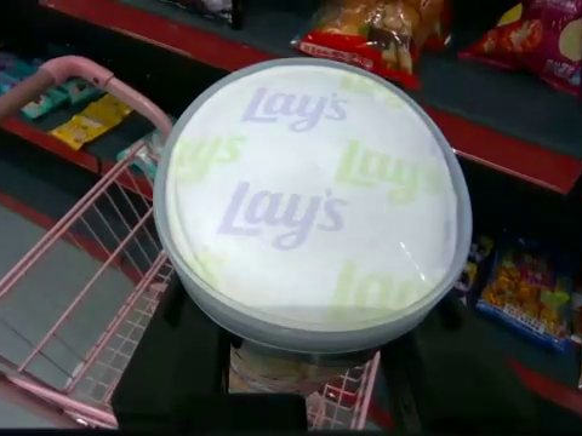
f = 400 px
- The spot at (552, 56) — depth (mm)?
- about 550 millimeters
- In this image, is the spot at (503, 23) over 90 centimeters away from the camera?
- no
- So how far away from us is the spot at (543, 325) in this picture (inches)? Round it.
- about 30 inches
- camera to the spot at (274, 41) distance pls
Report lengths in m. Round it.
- about 0.57 meters
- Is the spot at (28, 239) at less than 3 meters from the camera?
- yes
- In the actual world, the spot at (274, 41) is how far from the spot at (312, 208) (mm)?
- about 562 millimeters
